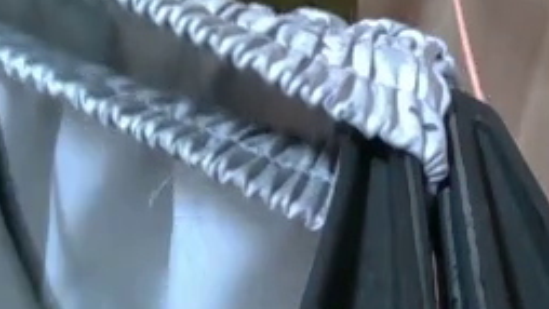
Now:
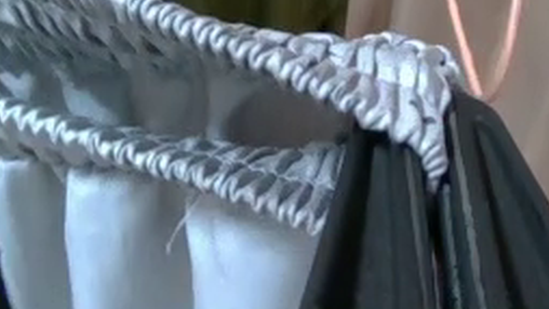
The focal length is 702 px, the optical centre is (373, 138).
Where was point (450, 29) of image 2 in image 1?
hidden
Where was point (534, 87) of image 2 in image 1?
out of view
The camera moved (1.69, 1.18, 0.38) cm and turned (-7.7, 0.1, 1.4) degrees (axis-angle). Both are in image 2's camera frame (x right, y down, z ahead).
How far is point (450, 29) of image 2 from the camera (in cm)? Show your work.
Same point in image 1: hidden, so can't triangulate
Depth by eye ≈ 69.4 cm
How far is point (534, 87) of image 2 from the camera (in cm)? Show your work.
Same point in image 1: out of view, so can't triangulate
Depth by eye ≈ 68.5 cm
